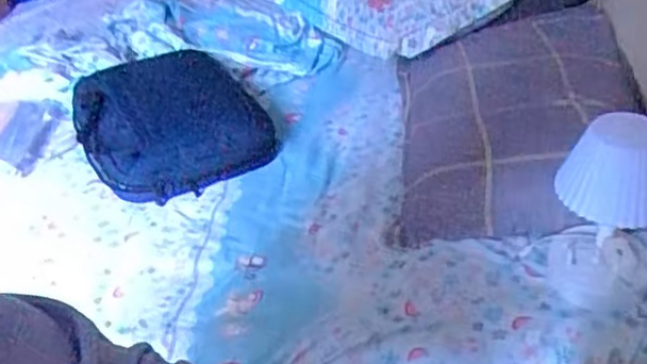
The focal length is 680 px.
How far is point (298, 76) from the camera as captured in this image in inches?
56.66

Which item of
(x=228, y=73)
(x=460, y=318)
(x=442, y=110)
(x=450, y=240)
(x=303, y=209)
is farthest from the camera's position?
(x=228, y=73)

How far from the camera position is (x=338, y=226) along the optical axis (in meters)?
1.031

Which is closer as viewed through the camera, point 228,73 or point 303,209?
point 303,209

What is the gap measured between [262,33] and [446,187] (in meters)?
0.682

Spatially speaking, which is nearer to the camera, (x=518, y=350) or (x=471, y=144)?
(x=518, y=350)

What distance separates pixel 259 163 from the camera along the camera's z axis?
3.931ft

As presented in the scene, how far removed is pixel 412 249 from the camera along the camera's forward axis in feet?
3.188

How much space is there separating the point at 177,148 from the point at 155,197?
0.121 meters

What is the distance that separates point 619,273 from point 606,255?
28 millimetres

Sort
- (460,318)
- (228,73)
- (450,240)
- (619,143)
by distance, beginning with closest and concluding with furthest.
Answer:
(619,143) < (460,318) < (450,240) < (228,73)

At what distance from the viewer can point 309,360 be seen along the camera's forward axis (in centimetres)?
85.4

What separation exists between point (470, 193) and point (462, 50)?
37.6 cm

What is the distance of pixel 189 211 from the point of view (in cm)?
109.0

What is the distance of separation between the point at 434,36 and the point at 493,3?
5.62 inches

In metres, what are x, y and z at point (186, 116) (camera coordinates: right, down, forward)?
(-0.257, -0.123, 1.281)

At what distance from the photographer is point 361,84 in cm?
144.0

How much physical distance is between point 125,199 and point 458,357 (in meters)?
0.607

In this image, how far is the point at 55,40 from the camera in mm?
1540

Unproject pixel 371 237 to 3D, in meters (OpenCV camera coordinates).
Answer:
(0.072, 0.083, 1.010)

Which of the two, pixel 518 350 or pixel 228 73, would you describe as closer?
pixel 518 350

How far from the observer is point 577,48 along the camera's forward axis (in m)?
1.224

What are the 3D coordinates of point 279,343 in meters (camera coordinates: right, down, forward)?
(-0.056, 0.203, 0.860)
